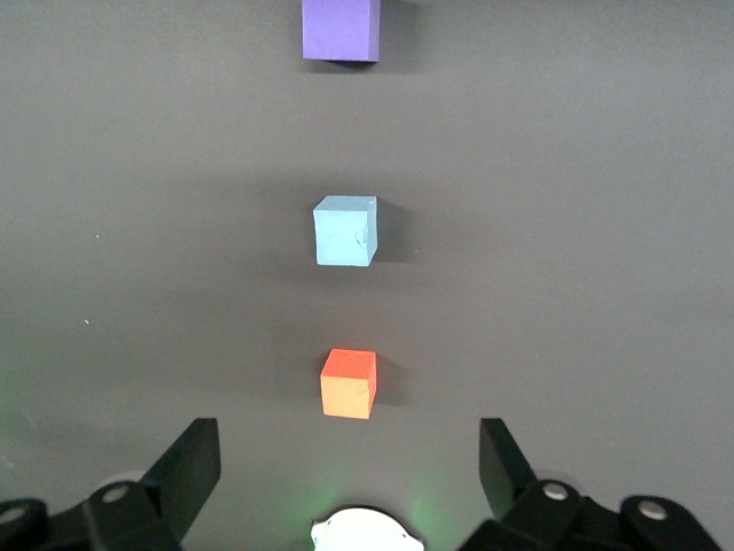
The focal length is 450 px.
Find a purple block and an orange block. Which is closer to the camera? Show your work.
Purple block: pixel (340, 28), depth ≈ 38.5 cm
Orange block: pixel (350, 370), depth ≈ 55.8 cm
Comparison: 38.5 < 55.8
Answer: purple block
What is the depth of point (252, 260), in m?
0.566
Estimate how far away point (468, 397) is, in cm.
59.3
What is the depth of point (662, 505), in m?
0.098
